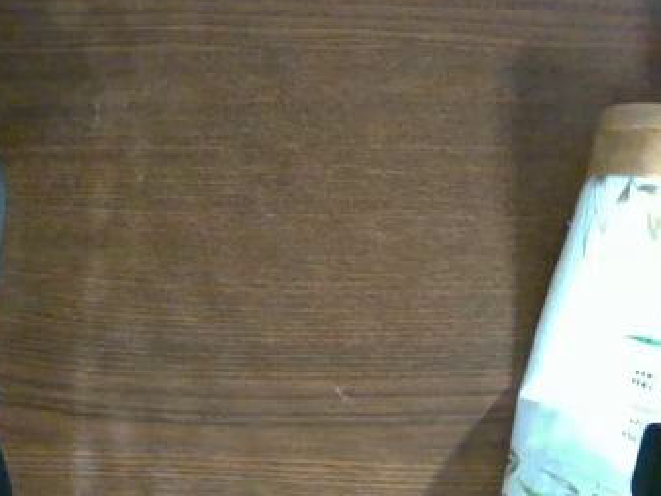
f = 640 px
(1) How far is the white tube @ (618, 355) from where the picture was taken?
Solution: About 23.1cm.
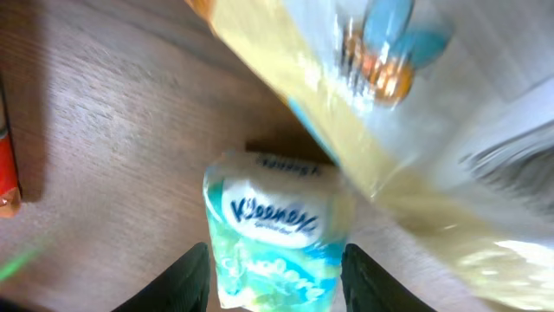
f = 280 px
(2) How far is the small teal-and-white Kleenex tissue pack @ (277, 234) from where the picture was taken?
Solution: About 9.1cm.
